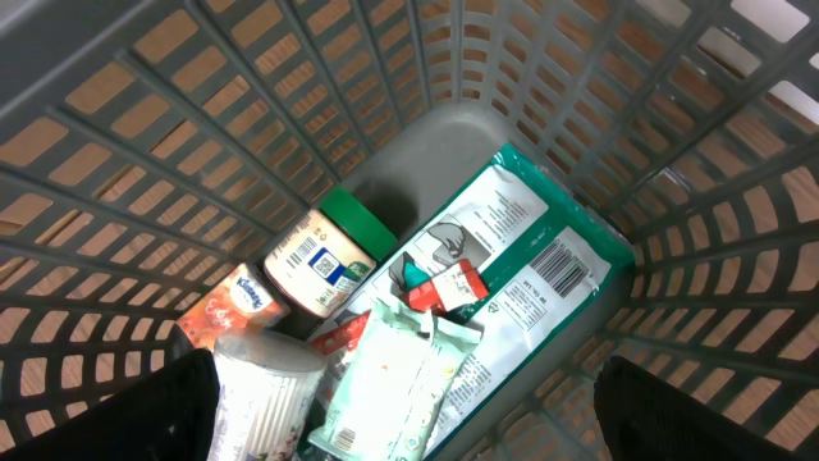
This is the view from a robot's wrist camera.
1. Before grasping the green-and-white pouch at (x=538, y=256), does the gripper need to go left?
no
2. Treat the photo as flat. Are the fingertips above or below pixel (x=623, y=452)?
above
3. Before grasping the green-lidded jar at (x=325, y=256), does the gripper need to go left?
yes
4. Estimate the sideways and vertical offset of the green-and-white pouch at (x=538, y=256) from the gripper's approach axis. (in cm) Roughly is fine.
right 10 cm, down 9 cm
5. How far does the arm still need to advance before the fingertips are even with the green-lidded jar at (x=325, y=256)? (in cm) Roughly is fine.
19 cm
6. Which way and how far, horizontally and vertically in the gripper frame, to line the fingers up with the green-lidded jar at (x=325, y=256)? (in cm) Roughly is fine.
left 6 cm, down 7 cm
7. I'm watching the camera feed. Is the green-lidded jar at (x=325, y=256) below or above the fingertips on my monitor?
above
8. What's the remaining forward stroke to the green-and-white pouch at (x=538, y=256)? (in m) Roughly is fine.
0.21 m
